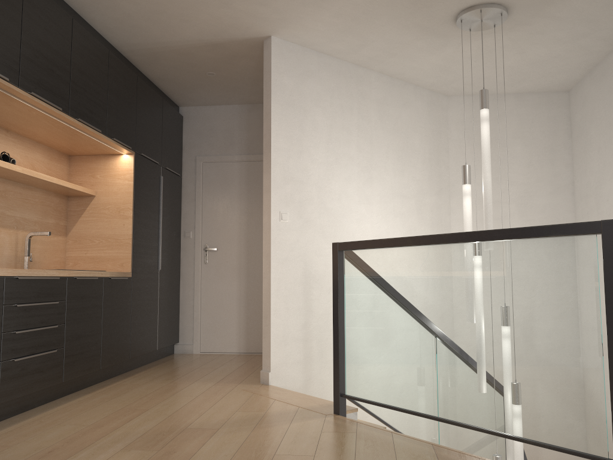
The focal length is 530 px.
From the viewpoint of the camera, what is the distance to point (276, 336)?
4007 mm

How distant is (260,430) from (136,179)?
2725 mm

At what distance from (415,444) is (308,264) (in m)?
1.95

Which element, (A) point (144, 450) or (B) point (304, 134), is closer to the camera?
(A) point (144, 450)

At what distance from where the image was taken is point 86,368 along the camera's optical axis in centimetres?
379

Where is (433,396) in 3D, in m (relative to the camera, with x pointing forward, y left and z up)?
(2.59, -0.62, -0.81)

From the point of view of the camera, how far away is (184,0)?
3.66 meters

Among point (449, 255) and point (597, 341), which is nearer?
point (597, 341)

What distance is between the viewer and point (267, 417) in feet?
9.96

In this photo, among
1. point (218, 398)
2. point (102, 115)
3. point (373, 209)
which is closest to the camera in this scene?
point (218, 398)

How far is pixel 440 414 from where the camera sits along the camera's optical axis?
2548 mm

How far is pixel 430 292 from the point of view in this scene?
8.66ft

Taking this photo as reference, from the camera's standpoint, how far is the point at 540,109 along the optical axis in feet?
18.0

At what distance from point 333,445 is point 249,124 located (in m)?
4.02

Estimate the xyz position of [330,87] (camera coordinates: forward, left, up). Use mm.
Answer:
(4553, -208, 1224)

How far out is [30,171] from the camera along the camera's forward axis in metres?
3.73

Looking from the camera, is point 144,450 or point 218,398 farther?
point 218,398

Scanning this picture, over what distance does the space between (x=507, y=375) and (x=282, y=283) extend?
6.84 ft

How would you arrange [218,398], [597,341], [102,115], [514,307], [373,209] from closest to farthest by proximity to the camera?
[597,341] → [514,307] → [218,398] → [102,115] → [373,209]

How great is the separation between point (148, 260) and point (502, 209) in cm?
354

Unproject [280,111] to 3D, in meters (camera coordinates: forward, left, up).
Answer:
(4.19, 0.21, 0.93)

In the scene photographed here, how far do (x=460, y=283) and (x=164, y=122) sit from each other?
150 inches

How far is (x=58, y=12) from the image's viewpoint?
3506 mm
